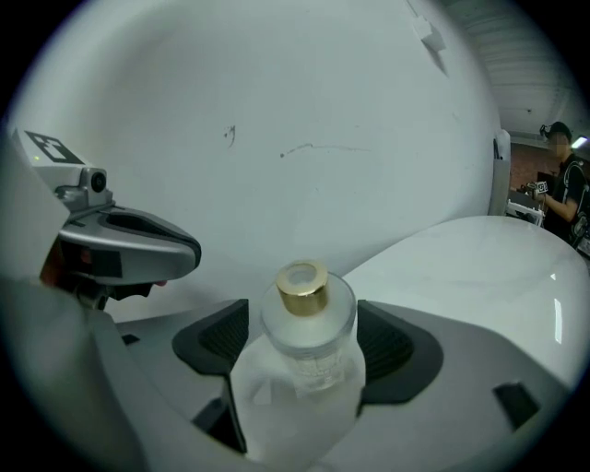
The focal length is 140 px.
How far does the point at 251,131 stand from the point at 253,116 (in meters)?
0.020

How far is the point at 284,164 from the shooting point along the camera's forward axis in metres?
0.171

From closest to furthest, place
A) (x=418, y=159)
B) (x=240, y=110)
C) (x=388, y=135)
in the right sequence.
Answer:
(x=240, y=110) → (x=388, y=135) → (x=418, y=159)

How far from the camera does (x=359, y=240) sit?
0.808 feet

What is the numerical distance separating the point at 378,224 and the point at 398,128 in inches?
7.40

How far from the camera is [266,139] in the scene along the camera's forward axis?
0.154 meters

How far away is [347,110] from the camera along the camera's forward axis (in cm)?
15.8

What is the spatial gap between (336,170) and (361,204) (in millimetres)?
75

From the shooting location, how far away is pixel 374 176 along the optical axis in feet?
0.683

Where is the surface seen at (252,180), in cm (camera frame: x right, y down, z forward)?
(-5.7, -7.0, 16.9)

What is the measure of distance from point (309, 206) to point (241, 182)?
9.8 centimetres

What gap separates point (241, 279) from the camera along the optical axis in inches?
8.44

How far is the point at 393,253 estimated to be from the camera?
0.782 feet

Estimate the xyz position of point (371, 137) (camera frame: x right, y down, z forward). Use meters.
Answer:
(0.121, -0.156, 0.182)

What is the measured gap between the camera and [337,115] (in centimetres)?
16.0

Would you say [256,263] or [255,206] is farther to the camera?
[256,263]

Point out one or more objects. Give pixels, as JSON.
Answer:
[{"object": "person", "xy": [564, 185]}, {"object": "small bottle", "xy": [305, 323]}]
